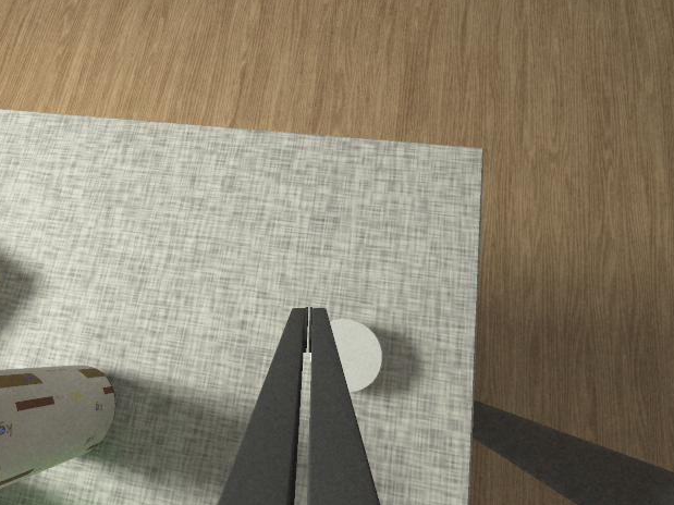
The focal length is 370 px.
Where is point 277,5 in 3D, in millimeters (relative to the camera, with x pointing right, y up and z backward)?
(-238, 958, -1437)

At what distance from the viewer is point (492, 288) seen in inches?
45.87

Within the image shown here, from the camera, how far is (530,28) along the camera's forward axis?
1400mm

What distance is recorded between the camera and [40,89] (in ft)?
4.42

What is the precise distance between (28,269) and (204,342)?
17.2 centimetres

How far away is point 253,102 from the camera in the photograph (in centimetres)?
132.9

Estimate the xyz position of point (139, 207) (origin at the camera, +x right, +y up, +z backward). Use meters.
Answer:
(-0.174, 0.040, -0.312)

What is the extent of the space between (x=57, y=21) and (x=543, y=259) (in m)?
2.03

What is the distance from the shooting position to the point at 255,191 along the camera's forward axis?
31.6 cm

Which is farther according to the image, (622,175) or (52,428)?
(622,175)

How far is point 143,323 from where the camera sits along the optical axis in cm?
28.7

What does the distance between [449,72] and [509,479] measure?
1273 millimetres

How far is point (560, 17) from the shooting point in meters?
1.41

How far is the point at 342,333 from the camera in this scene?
26.6cm

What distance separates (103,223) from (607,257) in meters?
1.33

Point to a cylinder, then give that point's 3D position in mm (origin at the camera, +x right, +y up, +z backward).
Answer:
(357,353), at (13, -70, -263)
